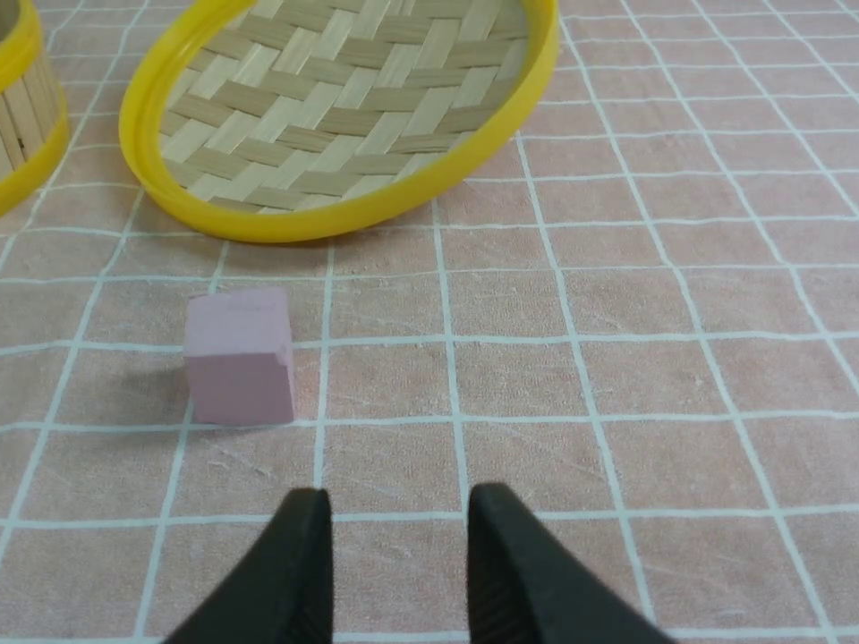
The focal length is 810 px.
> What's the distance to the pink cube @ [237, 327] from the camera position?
Approximately 27.2 centimeters.
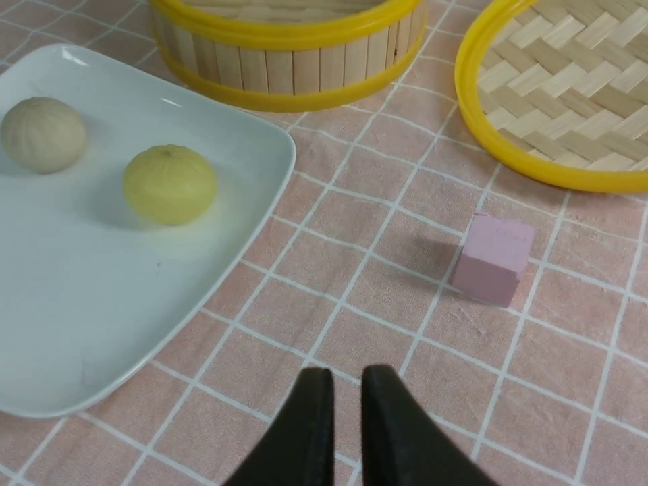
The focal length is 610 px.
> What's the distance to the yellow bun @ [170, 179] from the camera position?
Approximately 35.5 centimeters.
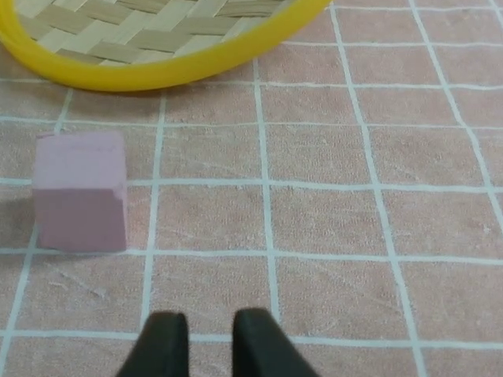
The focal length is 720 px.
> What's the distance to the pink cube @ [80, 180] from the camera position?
Approximately 26.7 centimeters.
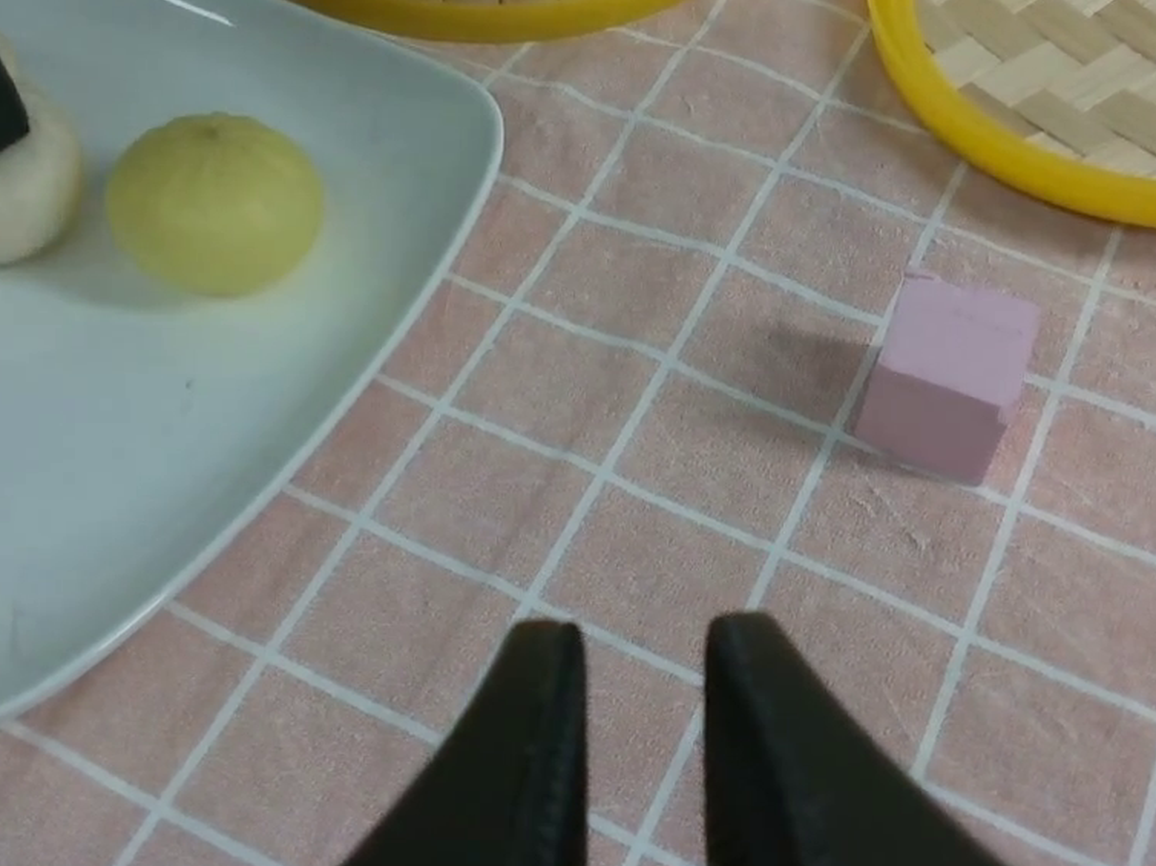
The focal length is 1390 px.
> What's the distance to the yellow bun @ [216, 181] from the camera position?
Approximately 35.5 centimeters.
